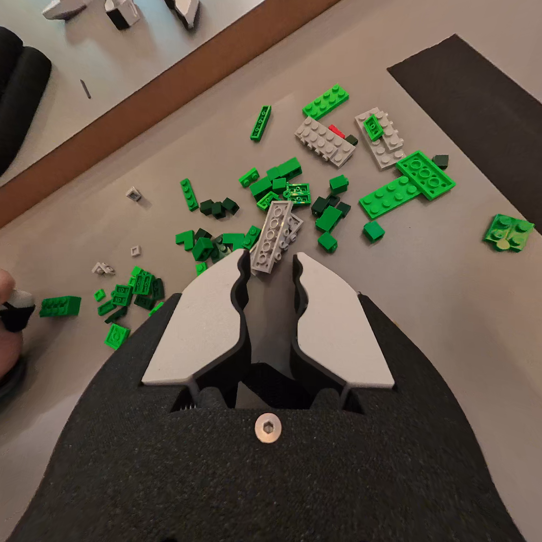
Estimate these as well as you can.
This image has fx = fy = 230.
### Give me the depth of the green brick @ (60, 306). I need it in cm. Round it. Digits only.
20

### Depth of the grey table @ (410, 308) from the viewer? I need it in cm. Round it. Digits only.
13

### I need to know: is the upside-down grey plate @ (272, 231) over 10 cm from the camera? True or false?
true

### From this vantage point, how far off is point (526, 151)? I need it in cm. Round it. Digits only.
13

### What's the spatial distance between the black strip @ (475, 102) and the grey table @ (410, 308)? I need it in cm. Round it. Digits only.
14

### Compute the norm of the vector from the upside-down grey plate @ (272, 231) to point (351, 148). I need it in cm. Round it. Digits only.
8

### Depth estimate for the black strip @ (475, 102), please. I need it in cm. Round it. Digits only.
14

